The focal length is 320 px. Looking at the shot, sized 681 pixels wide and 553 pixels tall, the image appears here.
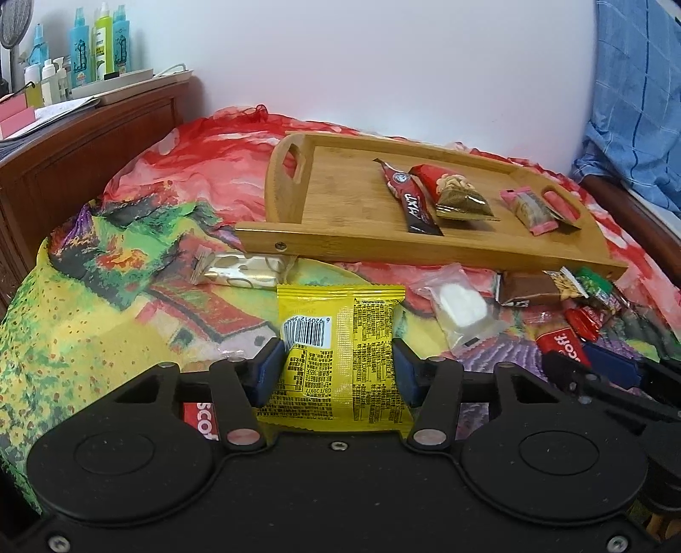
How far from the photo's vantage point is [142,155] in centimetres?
43.2

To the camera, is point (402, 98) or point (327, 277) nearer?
point (327, 277)

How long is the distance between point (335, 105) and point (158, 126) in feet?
1.221

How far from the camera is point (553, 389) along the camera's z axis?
72 millimetres

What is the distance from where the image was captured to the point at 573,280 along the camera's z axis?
197mm

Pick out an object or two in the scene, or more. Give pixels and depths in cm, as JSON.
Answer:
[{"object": "pink packet", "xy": [531, 210], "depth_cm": 29.0}, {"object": "black stick packet", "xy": [415, 204], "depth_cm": 26.3}, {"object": "gold-white packet", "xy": [238, 270], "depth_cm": 20.2}, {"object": "yellow snack packet", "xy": [340, 323], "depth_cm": 15.7}, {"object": "bamboo tray", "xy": [340, 251], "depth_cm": 22.0}, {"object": "wooden cabinet", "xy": [85, 141], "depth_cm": 29.6}]

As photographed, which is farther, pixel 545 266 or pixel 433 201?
pixel 433 201

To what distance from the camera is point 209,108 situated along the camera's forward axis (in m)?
0.632

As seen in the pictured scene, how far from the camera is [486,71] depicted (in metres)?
0.544

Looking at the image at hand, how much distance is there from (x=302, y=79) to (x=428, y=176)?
467mm

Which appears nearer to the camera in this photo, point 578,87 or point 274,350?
point 274,350

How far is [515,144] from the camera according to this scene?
63.8 centimetres

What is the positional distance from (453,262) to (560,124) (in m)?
0.680

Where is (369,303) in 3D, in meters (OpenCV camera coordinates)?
(0.016, 0.018, 0.162)

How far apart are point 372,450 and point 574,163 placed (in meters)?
0.850

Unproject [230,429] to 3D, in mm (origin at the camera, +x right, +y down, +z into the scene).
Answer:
(-24, 36, 62)

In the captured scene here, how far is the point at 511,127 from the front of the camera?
614mm

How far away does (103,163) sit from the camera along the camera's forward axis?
0.349 metres
